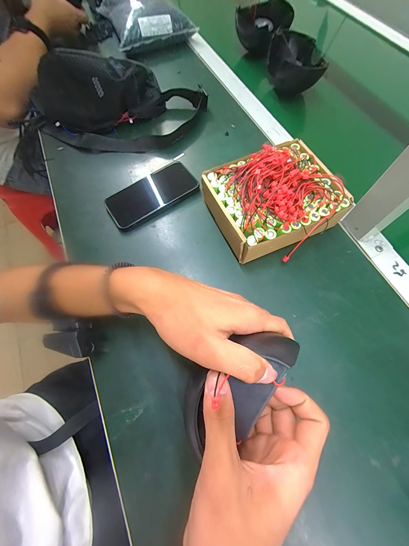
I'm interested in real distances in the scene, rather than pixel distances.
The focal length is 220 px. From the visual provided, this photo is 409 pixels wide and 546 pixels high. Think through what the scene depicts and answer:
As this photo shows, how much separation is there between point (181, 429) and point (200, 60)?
718mm

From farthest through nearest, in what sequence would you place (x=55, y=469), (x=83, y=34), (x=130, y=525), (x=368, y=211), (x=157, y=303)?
(x=83, y=34) → (x=55, y=469) → (x=368, y=211) → (x=130, y=525) → (x=157, y=303)

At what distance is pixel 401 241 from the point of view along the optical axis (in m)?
0.695

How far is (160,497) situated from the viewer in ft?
0.719

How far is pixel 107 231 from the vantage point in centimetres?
35.1

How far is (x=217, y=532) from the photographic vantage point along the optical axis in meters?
0.127

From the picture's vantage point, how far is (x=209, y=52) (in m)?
0.511

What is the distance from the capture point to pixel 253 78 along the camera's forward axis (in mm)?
573

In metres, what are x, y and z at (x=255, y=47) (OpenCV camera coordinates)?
(0.120, -0.533, 0.527)

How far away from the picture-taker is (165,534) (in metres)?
0.204

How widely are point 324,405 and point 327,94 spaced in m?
0.595

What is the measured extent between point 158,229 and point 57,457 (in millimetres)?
383

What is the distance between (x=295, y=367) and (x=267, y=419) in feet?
0.274

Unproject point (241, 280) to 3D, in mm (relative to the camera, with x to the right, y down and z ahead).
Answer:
(52, 11, 310)

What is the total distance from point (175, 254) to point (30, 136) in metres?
0.484

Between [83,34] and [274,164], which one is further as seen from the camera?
[83,34]

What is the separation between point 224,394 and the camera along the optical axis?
0.534 ft

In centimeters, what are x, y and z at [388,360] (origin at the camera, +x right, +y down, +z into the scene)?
(21.8, 10.4, 26.3)

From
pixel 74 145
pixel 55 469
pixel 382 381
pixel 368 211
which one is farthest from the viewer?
pixel 74 145

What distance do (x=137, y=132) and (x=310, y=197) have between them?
34.2 cm

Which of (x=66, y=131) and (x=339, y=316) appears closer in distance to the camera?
(x=339, y=316)

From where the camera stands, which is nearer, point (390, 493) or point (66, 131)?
point (390, 493)

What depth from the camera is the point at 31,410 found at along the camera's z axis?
1.227ft
